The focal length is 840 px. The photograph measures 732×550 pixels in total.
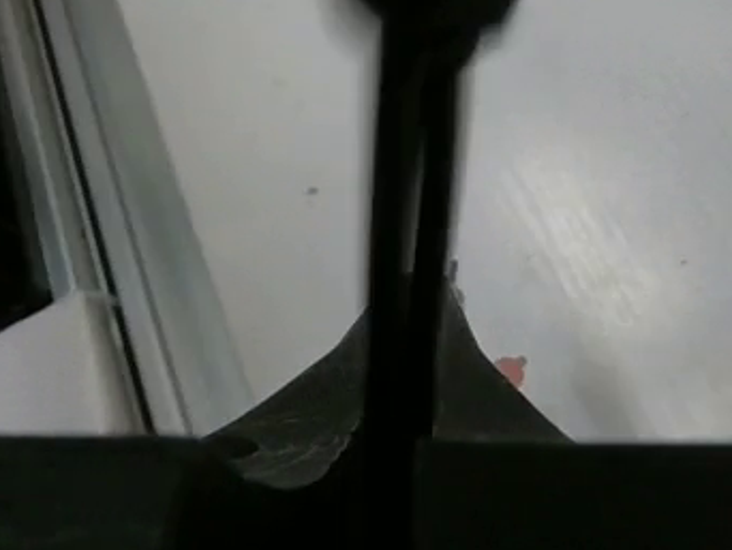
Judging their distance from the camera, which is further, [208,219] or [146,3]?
[146,3]

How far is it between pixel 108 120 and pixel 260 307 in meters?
0.128

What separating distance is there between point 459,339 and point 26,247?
0.828 feet

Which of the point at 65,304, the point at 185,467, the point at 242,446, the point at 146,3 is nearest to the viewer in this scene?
the point at 185,467

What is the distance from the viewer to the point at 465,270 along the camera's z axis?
10.43 inches

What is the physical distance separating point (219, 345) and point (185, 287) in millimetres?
32

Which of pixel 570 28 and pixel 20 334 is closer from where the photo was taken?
pixel 570 28

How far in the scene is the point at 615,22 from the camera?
27.4 cm

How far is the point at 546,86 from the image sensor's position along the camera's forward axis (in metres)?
0.276

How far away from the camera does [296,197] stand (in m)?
0.297

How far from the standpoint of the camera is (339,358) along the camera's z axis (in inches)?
4.14

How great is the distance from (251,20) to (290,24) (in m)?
0.018

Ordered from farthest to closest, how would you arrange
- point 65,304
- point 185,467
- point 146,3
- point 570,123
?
point 146,3 → point 65,304 → point 570,123 → point 185,467

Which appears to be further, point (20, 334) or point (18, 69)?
point (18, 69)

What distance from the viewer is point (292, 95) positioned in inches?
12.31

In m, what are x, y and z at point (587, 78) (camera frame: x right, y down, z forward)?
(0.074, -0.066, 0.271)

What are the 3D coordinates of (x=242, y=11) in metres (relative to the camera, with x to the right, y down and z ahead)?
(-0.049, -0.106, 0.336)

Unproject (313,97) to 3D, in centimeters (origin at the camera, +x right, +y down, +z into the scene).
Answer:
(-1.9, -6.6, 30.9)

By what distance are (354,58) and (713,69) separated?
0.128 meters

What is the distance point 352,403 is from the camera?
0.090 metres

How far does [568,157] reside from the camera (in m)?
0.265

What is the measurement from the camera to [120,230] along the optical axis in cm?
33.9

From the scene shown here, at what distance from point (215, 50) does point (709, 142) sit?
7.59 inches
